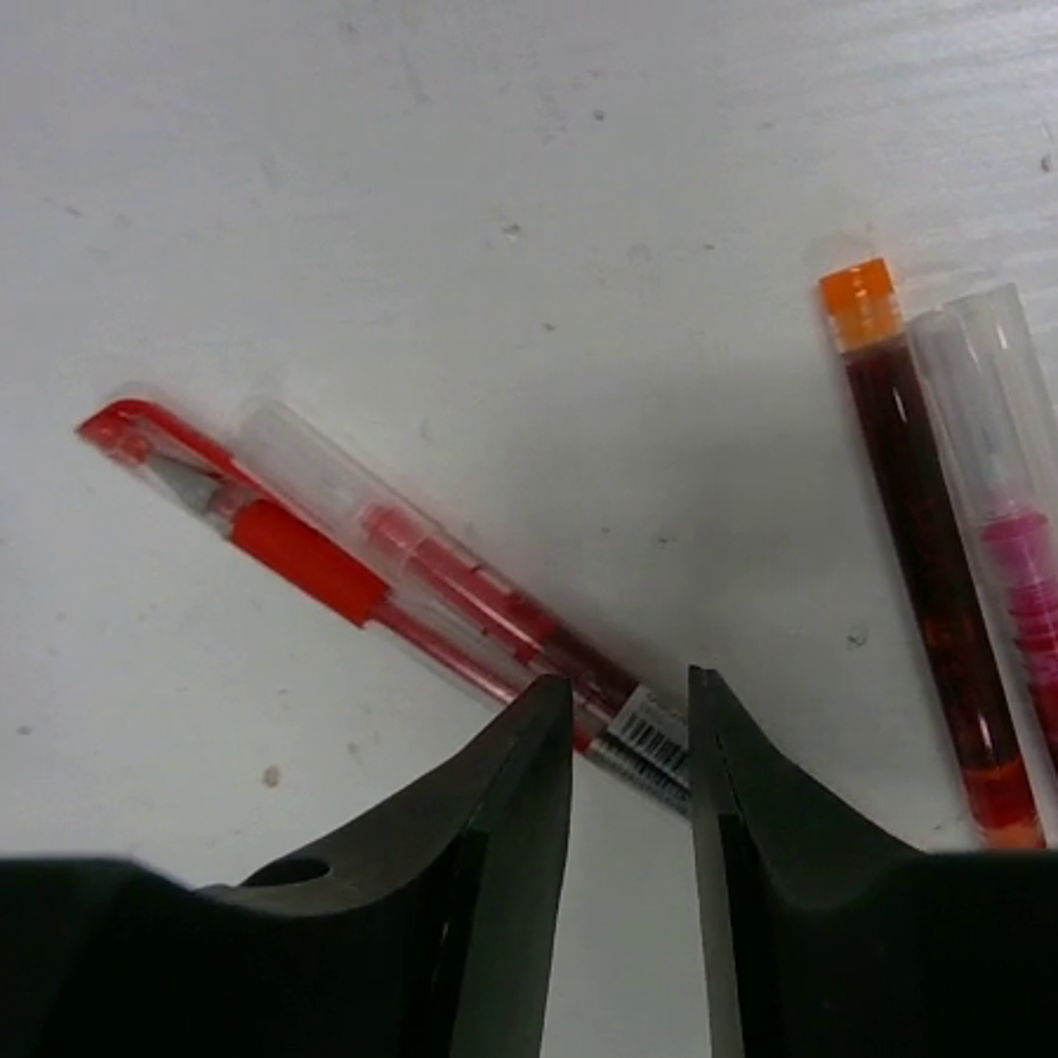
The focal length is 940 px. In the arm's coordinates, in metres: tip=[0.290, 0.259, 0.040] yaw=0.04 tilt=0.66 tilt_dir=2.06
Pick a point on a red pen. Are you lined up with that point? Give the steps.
Red pen: at (135, 434)
Spot straight below the gripper: (653, 666)
Offset right in the image ≈ -0.098 m
Offset up in the image ≈ 0.038 m
Image right, in the arm's axes = (cos(yaw), sin(yaw)) = (cos(0.04), sin(0.04)) = (0.999, 0.040)
Image up, in the arm's axes = (-sin(yaw), cos(yaw)) = (-0.040, 0.999)
Move = offset right × image right + offset up × image up = -0.098 × (0.999, 0.040) + 0.038 × (-0.040, 0.999) = (-0.099, 0.034) m
Goal = tip + move = (0.290, 0.259) + (-0.099, 0.034) = (0.191, 0.293) m
Length of the move = √((-0.099)² + 0.034²) = 0.105 m
Lined up (within 0.02 m)? 0.105 ≥ 0.02, so no
